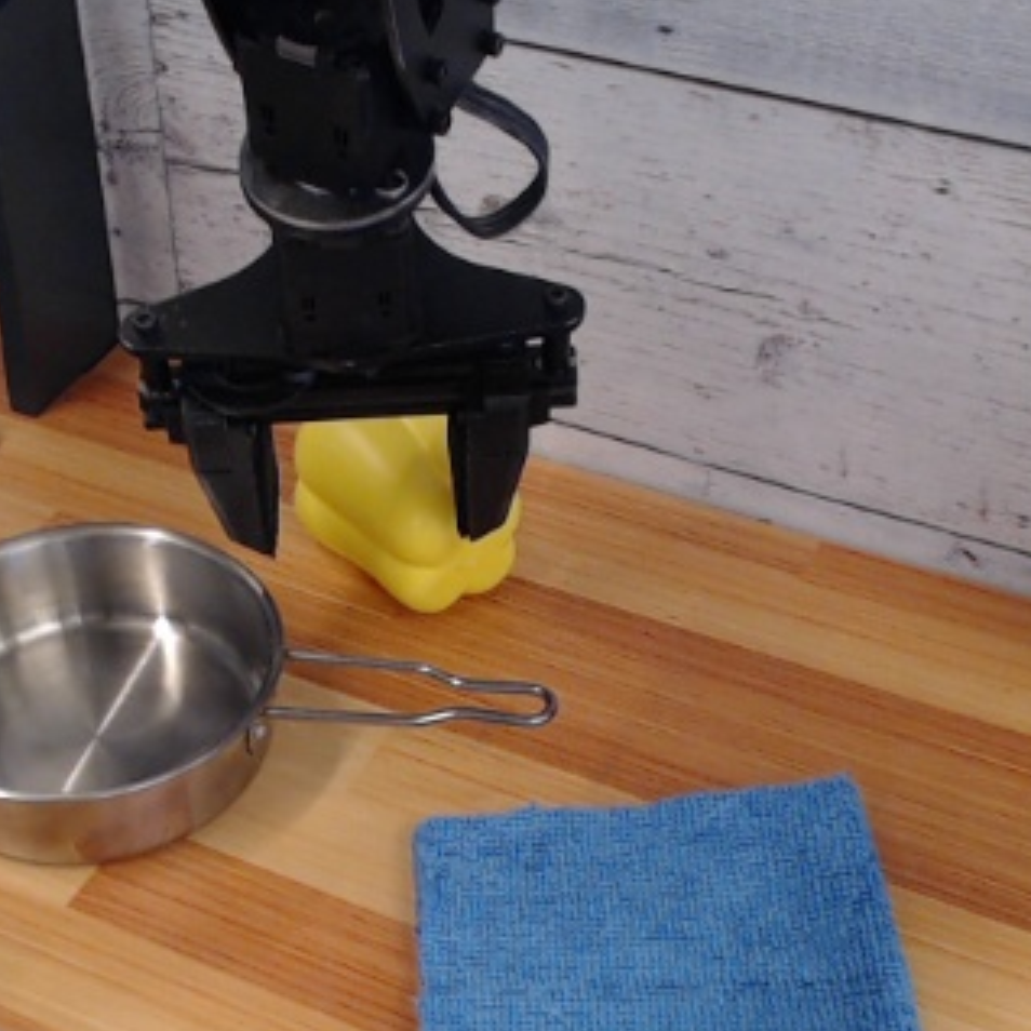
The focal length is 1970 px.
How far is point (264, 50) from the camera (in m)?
0.369
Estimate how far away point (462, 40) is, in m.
0.379
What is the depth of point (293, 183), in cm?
39.5
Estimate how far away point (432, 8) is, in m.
0.380
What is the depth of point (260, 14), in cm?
37.2
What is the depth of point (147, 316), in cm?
44.0
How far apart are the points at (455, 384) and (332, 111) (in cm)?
8.8
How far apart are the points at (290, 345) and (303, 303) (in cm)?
1.4
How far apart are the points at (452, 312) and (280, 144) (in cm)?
6.4
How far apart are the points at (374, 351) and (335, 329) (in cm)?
1.1
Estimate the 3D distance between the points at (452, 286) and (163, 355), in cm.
6.6
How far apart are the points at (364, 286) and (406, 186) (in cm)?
2.7
